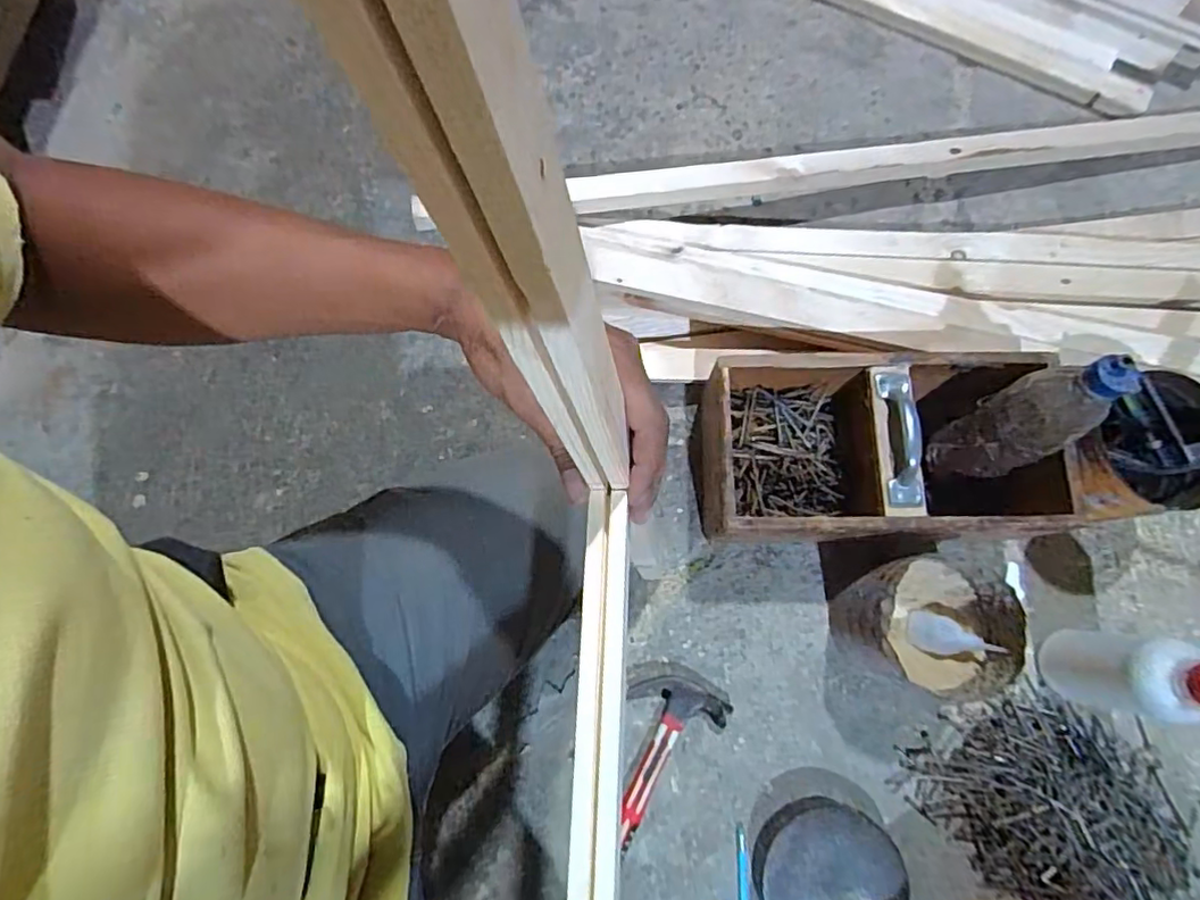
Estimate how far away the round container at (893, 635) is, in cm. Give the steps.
Edge pixels: (851, 583), (1021, 670)
Actual size ≈ 18.6 cm
Size in pixels = √((1021 - 851)² + (670 - 583)²) = 191 px
Focal length ≈ 650 px
Depth = focal length × actual size / size in pixels = 650 × 18.6 / 191 = 63.3 cm
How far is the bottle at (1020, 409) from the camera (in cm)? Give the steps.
Edge pixels: (932, 475), (1134, 361)
Actual size ≈ 21.0 cm
Size in pixels = √((1134 - 932)² + (475 - 361)²) = 232 px
Depth = focal length × actual size / size in pixels = 650 × 21.0 / 232 = 58.8 cm
